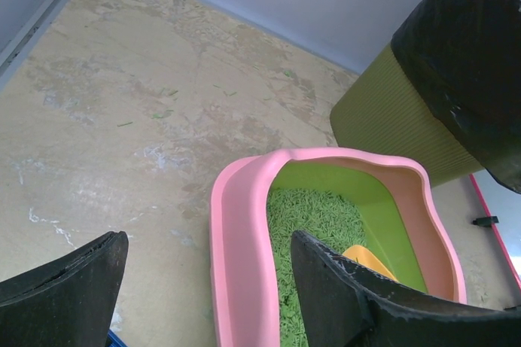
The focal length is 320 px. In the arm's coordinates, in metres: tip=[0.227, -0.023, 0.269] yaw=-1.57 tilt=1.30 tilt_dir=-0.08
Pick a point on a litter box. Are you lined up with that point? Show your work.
Litter box: at (380, 182)
Where the gripper would land if it went straight down: (147, 300)
Offset right in the picture ≈ 0.275 m
Offset up in the picture ≈ 0.148 m
Picture right, in the arm's axes = (cos(yaw), sin(yaw)) = (cos(-1.57), sin(-1.57)) = (0.001, -1.000)
Picture up, in the arm's axes = (-sin(yaw), cos(yaw)) = (1.000, 0.001)
Move = offset right × picture right + offset up × picture up = 0.275 × (0.001, -1.000) + 0.148 × (1.000, 0.001) = (0.148, -0.275) m
New position = tip + move = (0.227, -0.023) + (0.148, -0.275) = (0.375, -0.298) m
Length of the move = √(0.148² + (-0.275)²) = 0.312 m
Lined up (within 0.02 m)? 0.312 ≥ 0.02, so no
